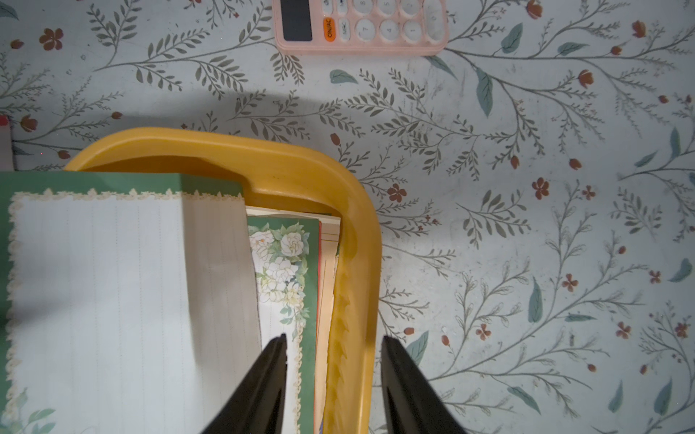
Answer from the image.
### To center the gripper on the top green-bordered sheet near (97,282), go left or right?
left

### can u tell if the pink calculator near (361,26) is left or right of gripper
right

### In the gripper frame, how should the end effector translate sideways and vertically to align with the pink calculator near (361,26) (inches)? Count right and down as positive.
0.6, -4.9

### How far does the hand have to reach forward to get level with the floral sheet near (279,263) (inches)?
2.9

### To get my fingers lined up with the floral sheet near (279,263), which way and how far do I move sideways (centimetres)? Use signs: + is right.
-4.1

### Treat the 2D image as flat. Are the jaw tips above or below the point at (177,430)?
above

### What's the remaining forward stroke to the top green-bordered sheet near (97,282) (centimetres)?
2.7

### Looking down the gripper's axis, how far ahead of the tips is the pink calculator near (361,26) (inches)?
6.6

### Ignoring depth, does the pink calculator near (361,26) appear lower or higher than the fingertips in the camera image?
higher

